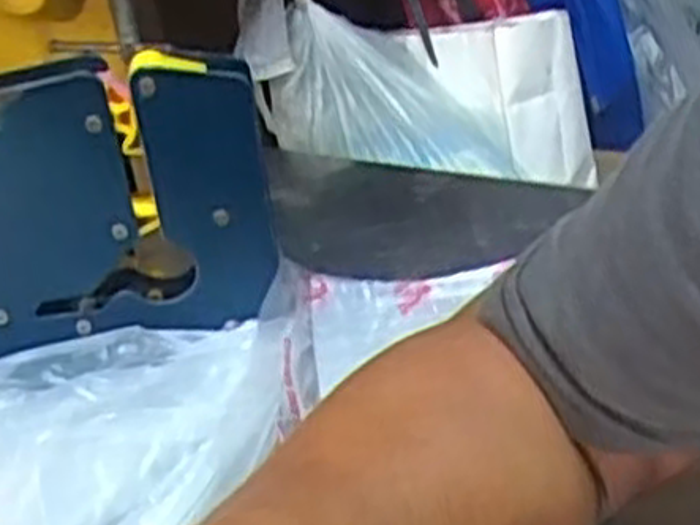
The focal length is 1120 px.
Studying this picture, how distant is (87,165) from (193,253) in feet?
0.191

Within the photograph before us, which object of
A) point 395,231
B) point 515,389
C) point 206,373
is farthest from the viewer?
point 395,231

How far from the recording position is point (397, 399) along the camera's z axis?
300mm

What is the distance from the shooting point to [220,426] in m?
0.429

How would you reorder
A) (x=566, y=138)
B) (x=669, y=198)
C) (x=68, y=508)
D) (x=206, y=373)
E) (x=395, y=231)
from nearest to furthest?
(x=669, y=198), (x=68, y=508), (x=206, y=373), (x=395, y=231), (x=566, y=138)

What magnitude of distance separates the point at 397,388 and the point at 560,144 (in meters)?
0.424

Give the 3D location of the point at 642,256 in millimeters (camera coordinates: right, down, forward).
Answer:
(74, -1, 279)

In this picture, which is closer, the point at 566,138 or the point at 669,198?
the point at 669,198

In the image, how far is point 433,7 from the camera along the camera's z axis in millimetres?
769

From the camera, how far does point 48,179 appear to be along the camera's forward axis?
1.364 ft

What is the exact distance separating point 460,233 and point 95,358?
0.646 ft

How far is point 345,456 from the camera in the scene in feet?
0.886

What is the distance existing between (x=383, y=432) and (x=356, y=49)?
42.2 cm

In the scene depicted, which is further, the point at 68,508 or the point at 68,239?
the point at 68,239

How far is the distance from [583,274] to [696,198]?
0.141 feet

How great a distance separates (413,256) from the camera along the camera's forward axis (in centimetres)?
54.4

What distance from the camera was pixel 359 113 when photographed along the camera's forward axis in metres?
0.665

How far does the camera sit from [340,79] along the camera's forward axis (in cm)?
66.0

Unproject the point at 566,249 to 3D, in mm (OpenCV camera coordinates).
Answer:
(61, -4, 310)

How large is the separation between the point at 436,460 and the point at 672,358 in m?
0.064

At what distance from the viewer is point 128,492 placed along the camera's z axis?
1.331ft

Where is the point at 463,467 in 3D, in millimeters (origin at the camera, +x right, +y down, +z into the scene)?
(28, 51, 279)
